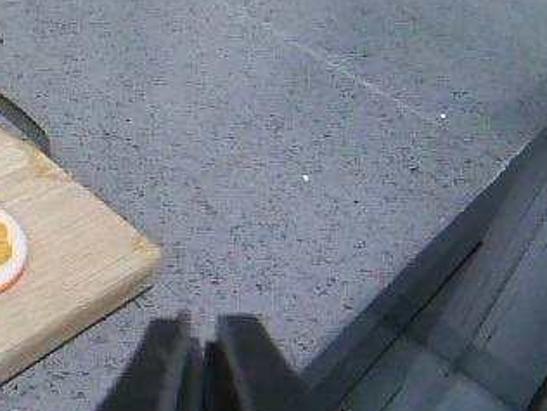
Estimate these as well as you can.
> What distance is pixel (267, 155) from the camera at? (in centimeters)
About 43.4cm.
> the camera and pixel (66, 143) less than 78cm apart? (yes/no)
Yes.
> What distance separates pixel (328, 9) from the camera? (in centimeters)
About 58.0cm.
